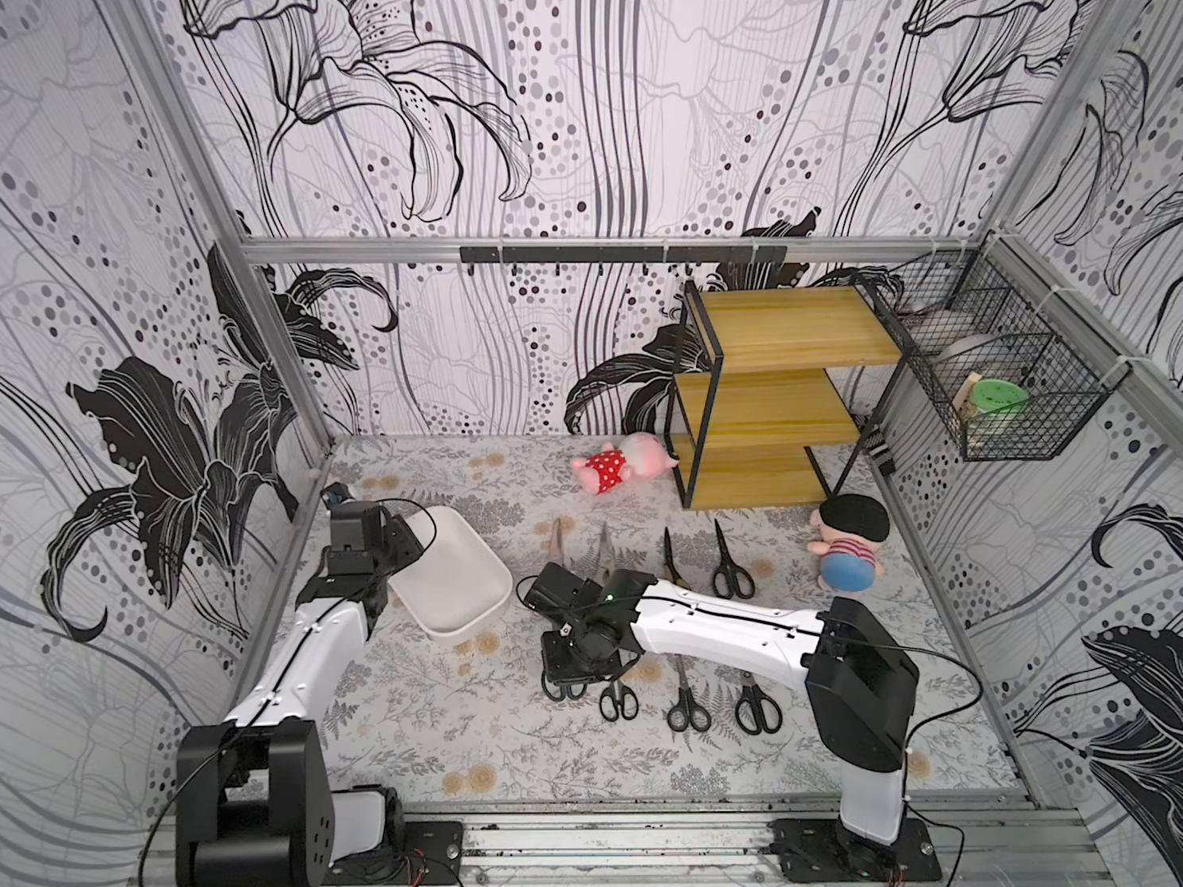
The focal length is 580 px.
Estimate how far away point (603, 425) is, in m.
1.257
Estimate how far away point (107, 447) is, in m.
0.696
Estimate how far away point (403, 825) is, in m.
0.699
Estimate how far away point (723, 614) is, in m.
0.543
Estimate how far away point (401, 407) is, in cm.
121.4
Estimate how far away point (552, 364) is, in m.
1.143
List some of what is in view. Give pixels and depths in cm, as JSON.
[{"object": "pink plush pig toy", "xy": [642, 454], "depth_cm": 111.8}]
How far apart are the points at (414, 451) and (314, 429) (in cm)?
21.1
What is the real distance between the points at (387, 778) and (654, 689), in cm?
40.6
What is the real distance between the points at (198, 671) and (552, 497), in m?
0.640
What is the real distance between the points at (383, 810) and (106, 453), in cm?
53.4
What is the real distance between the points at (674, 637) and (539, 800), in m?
0.397
